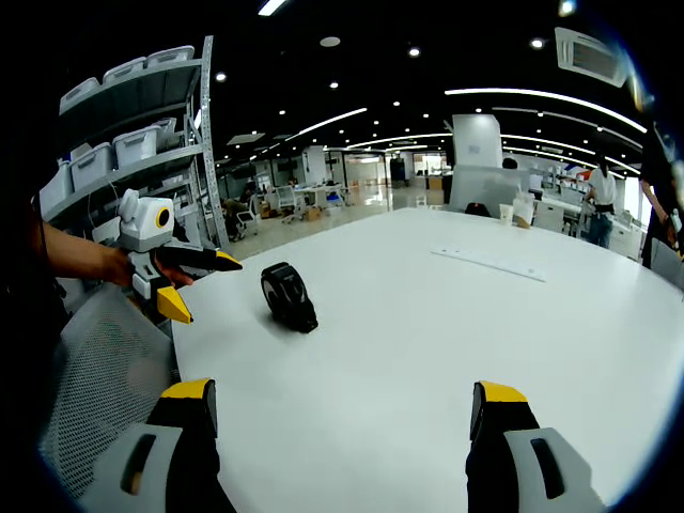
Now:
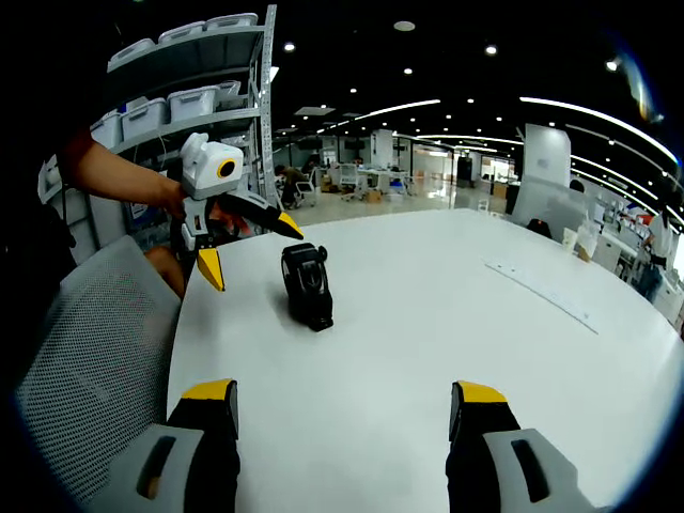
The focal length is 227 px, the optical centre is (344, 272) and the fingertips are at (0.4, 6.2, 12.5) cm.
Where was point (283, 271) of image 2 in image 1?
[264, 290]
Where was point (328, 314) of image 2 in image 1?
[313, 316]
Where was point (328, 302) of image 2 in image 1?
[310, 308]
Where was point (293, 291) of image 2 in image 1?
[278, 304]
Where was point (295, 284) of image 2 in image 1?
[280, 297]
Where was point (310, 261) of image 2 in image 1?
[290, 275]
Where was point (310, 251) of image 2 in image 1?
[286, 268]
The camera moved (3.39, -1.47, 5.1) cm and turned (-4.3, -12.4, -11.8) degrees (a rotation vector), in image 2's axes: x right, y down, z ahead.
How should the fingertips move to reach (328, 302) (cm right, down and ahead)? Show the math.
Same point in image 1: (310, 308)
Lens distortion: small
Without the rotation = (310, 308) rotated by (4.3, 12.4, 11.8) degrees = (354, 288)
Parallax in x = 354 − 328 = 26 px
Pixels from centre = 354 − 344 = 10 px
Depth = (focal length × move right − pixels from centre × move ahead) ÷ parallax = (227 × 3.39 − 10 × 5.1) ÷ 26 = (769.53 − 51) ÷ 26 = 718.53 ÷ 26 = 27.6 cm
Right of the camera = (x − centre x) × depth ÷ focal length = (328 − 344) × 27.6 ÷ 227 = -1.9 cm
Down from the camera = (y − centre y) × depth ÷ focal length = (302 − 272) × 27.6 ÷ 227 = 3.6 cm
Offset = (right, down, depth) − fingertips = (-1.9, 3.6, 27.6) − (0.4, 6.2, 12.5) = (-2.3, -2.6, 15.1) cm
Between the fingers? no
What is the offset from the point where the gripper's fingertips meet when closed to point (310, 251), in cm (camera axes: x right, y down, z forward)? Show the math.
Same point in image 1: (286, 268)
Lens distortion: small
Without the rotation = (286, 268) rotated by (4.3, 12.4, 11.8) degrees = (340, 245)
Parallax in x = 340 − 310 = 30 px
Pixels from centre = 340 − 344 = -4 px
Depth = (focal length × move right − pixels from centre × move ahead) ÷ parallax = (227 × 3.39 − (-4) × 5.1) ÷ 30 = (769.53 − (-20.4)) ÷ 30 = 789.93 ÷ 30 = 26.3 cm
Right of the camera = (x − centre x) × depth ÷ focal length = (310 − 344) × 26.3 ÷ 227 = -3.9 cm
Down from the camera = (y − centre y) × depth ÷ focal length = (251 − 272) × 26.3 ÷ 227 = -2.4 cm
Offset = (right, down, depth) − fingertips = (-3.9, -2.4, 26.3) − (0.4, 6.2, 12.5) = (-4.3, -8.6, 13.8) cm
Between the fingers? no
